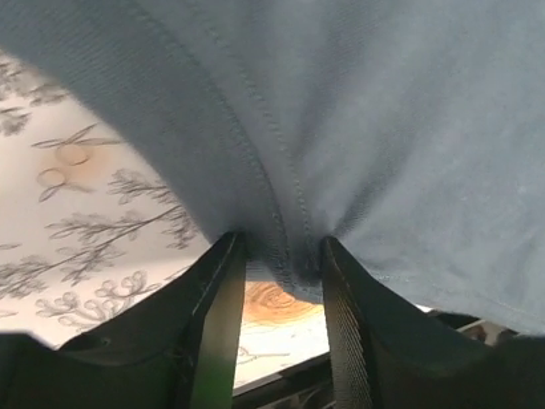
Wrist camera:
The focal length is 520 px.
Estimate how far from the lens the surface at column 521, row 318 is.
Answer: Approximately 228 millimeters.
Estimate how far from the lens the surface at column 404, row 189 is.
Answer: Approximately 148 millimeters.
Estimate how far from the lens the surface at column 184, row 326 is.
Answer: Approximately 82 millimeters.
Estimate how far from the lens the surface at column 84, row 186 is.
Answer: Approximately 123 millimeters.
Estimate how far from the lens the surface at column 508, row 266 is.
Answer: Approximately 197 millimeters.
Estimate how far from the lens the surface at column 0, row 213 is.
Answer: Approximately 125 millimeters.
